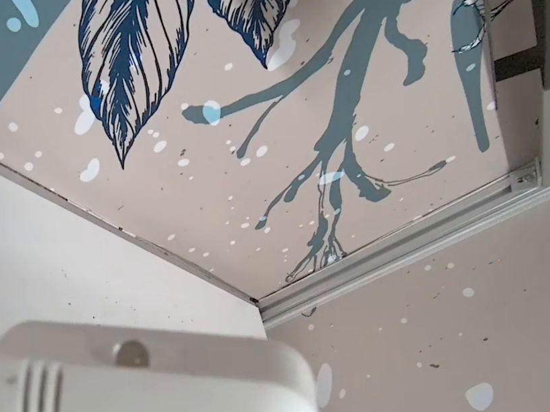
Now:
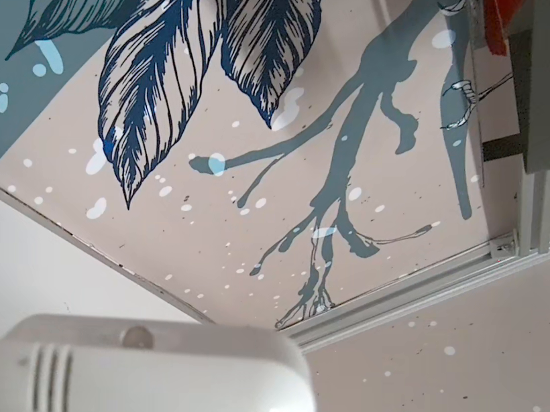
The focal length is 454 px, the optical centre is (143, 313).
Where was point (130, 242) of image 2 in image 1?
[128, 204]
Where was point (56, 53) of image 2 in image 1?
[29, 4]
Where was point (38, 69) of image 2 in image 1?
[12, 23]
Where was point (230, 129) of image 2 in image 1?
[223, 73]
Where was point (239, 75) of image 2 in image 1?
[228, 11]
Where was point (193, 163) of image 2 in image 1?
[187, 114]
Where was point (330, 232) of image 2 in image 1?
[337, 176]
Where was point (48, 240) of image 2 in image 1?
[41, 206]
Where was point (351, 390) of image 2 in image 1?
[366, 340]
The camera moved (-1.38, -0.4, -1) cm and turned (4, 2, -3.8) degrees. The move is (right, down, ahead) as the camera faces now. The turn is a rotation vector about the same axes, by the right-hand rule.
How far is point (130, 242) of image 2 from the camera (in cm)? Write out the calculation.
Match in image 1: (128, 204)
Lens distortion: small, but non-square pixels can throw off triangulation
Estimated depth ≈ 54.5 cm
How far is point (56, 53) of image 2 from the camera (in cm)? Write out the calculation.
Match in image 1: (29, 4)
Lens distortion: small, but non-square pixels can throw off triangulation
Estimated depth ≈ 34.9 cm
